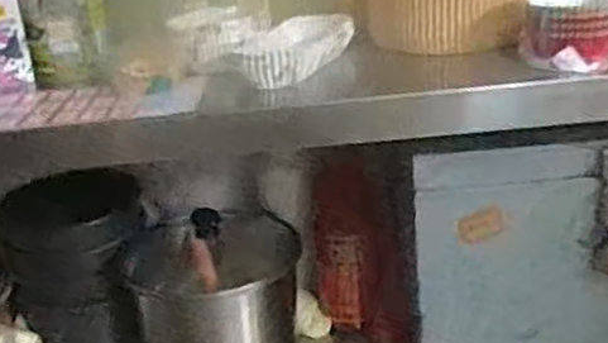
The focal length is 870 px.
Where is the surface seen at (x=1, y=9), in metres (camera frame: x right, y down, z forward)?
(-0.288, -0.154, 0.819)

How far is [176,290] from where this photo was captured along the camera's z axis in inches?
36.80

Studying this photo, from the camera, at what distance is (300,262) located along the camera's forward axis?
0.929 metres

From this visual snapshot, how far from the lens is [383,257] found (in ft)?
3.138

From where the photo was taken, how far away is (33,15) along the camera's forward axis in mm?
851

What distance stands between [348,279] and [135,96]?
0.331 meters

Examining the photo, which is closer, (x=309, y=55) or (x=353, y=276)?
(x=309, y=55)

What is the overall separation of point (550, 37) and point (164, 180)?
18.33 inches

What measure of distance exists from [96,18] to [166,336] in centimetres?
33.9

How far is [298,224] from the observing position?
3.161 ft

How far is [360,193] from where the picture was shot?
93.1 cm

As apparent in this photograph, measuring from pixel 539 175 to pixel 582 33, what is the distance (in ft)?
0.445

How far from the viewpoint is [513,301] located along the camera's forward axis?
0.839m

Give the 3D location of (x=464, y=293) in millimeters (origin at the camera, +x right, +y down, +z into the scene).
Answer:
(151, 115, 829)

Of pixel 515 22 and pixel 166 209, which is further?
pixel 166 209

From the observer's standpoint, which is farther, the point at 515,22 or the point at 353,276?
the point at 353,276

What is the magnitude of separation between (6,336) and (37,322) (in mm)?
47

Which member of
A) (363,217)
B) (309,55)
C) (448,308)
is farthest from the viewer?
(363,217)

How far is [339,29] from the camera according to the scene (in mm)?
798

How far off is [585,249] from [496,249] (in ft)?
0.265

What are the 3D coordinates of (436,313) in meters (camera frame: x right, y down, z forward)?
(0.125, 0.134, 0.830)

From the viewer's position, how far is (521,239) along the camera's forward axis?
0.811 meters

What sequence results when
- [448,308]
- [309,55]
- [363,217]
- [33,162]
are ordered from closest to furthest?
1. [309,55]
2. [448,308]
3. [363,217]
4. [33,162]
